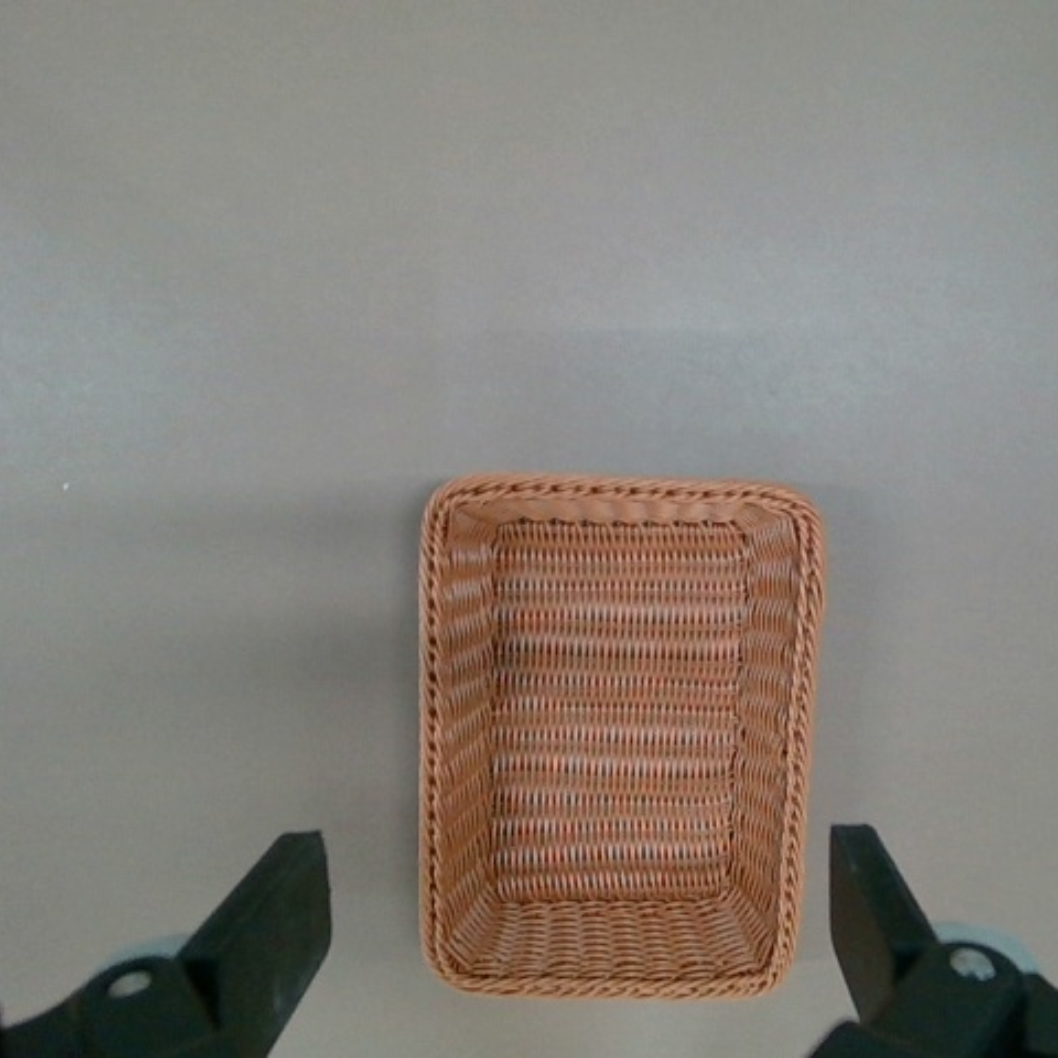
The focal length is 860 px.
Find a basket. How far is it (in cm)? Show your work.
Pixel: (618, 627)
Endpoints: (615, 994), (622, 478)
Size in the image = √((622 - 615)² + (994 - 478)²) = 516 px
Real size ≈ 32.7 cm
Distance from the camera = focal length · real size / size in the image = 860 · 32.7 / 516 = 54.5 cm
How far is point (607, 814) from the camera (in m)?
0.59
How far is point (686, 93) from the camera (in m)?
0.54
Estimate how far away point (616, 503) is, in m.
0.55
